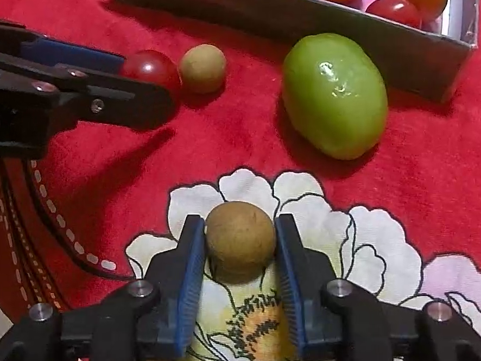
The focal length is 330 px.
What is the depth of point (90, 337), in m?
0.063
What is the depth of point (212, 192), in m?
0.133
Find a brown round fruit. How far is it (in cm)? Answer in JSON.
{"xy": [240, 233], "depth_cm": 10.6}
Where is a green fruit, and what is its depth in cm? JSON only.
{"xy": [334, 95], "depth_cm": 12.2}
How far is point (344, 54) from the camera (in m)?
0.126
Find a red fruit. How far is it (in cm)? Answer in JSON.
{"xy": [391, 7], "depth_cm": 13.7}
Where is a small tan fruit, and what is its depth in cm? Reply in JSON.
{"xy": [201, 66], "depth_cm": 15.2}
